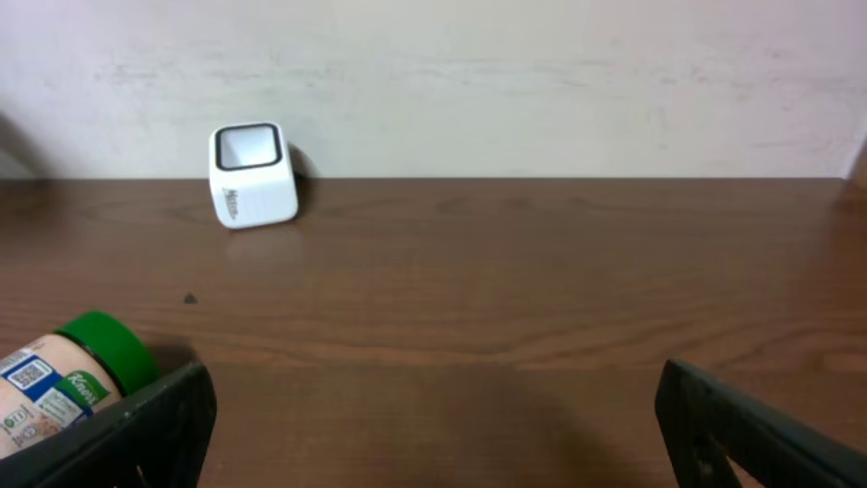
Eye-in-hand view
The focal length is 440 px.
(1) How big is the sideways gap from the hand to the barcode at column 34, row 372, and which way?
a) 0.205 meters to the right
b) 0.205 meters to the left
Solution: b
(2) left or right of the jaws: the jar
a) left
b) right
Solution: a
(3) From this vantage point, how far off is the jar?
a) 0.027 meters
b) 0.117 meters
c) 0.242 meters
d) 0.057 meters
Solution: c
(4) Tell me the along-axis distance from the gripper's tips to the barcode at column 34, row 372.
a) 0.063 meters
b) 0.172 meters
c) 0.104 meters
d) 0.038 meters
Solution: c
